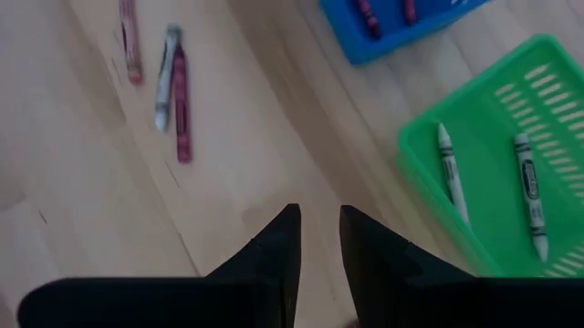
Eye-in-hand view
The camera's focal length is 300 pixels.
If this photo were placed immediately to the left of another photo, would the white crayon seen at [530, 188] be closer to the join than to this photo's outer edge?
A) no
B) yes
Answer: B
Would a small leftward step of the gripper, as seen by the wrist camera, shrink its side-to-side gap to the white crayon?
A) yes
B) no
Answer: B
